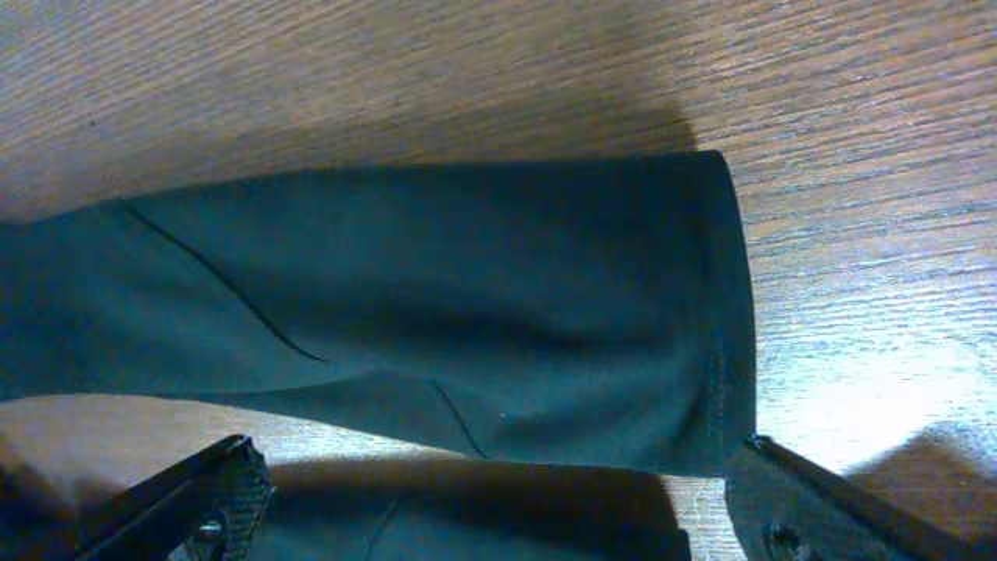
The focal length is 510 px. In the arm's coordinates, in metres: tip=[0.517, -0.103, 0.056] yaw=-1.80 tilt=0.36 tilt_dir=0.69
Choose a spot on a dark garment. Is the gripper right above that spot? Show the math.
Dark garment: at (483, 310)
Spot straight below the gripper: (546, 365)
Offset right in the picture ≈ -0.018 m
Offset up in the picture ≈ 0.013 m
Picture right, in the arm's axes = (cos(yaw), sin(yaw)) = (cos(-1.80), sin(-1.80)) = (-0.227, -0.974)
Picture up, in the arm's axes = (-sin(yaw), cos(yaw)) = (0.974, -0.227)
Move = offset right · picture right + offset up · picture up = -0.018 · (-0.227, -0.974) + 0.013 · (0.974, -0.227) = (0.017, 0.015) m
Goal = tip + move = (0.517, -0.103) + (0.017, 0.015) = (0.534, -0.088) m
Distance to move = √(0.017² + 0.015²) = 0.023 m
Lined up (within 0.02 m)? 0.023 ≥ 0.02, so no
